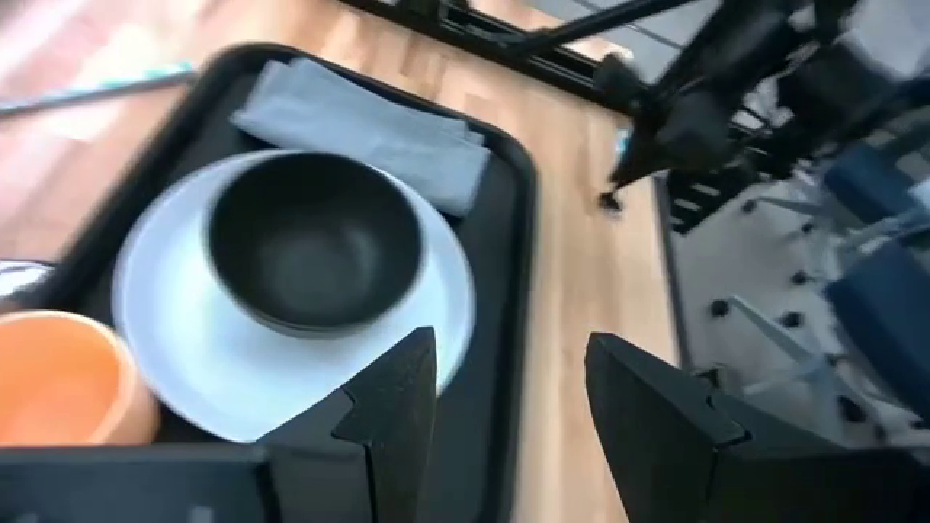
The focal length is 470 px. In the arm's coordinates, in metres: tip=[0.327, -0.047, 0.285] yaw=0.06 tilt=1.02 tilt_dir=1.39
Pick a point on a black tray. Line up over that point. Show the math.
Black tray: at (472, 458)
Where the gripper would land: (338, 516)
Gap right in the picture ≈ 0.098 m
Gap up in the picture ≈ 0.046 m
Picture right, in the arm's axes = (cos(yaw), sin(yaw)) = (cos(0.06), sin(0.06)) = (0.998, 0.060)
Picture up, in the arm's axes = (-sin(yaw), cos(yaw)) = (-0.060, 0.998)
Move = gap right × picture right + gap up × picture up = 0.098 × (0.998, 0.060) + 0.046 × (-0.060, 0.998) = (0.095, 0.052) m
Target = tip + move = (0.327, -0.047) + (0.095, 0.052) = (0.422, 0.005) m
Distance to move = √(0.095² + 0.052²) = 0.108 m
Lined up before moving (within 0.02 m)? 0.108 ≥ 0.02, so no
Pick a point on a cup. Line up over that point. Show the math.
Cup: at (76, 394)
Where the gripper would land: (338, 516)
Gap right in the picture ≈ -0.176 m
Gap up in the picture ≈ 0.059 m
Picture right, in the arm's axes = (cos(yaw), sin(yaw)) = (cos(0.06), sin(0.06)) = (0.998, 0.060)
Picture up, in the arm's axes = (-sin(yaw), cos(yaw)) = (-0.060, 0.998)
Move = gap right × picture right + gap up × picture up = -0.176 × (0.998, 0.060) + 0.059 × (-0.060, 0.998) = (-0.179, 0.048) m
Target = tip + move = (0.327, -0.047) + (-0.179, 0.048) = (0.148, 0.001) m
Distance to move = √((-0.179)² + 0.048²) = 0.185 m
Lined up before moving (within 0.02 m)? 0.185 ≥ 0.02, so no
